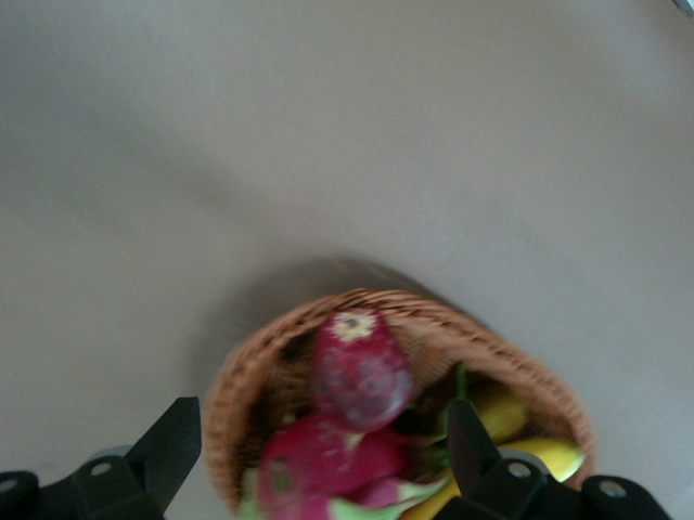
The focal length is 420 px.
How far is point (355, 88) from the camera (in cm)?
32.0
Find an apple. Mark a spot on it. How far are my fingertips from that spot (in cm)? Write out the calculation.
Where the fingertips would meet: pixel (323, 423), depth ≈ 16.4 cm
Apple: pixel (360, 368), depth ≈ 26.6 cm
Forward = object depth - fingertip depth = 26.6 - 16.4 = 10.2 cm
Right of the fingertips ≈ 1.7 cm
Down from the fingertips ≈ 0.4 cm
Distance = sqrt(forward^2 + right^2 + down^2) = sqrt(10.2^2 + 1.7^2 + 0.4^2) = 10.3 cm
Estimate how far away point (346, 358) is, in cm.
26.7
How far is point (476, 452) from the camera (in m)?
0.115
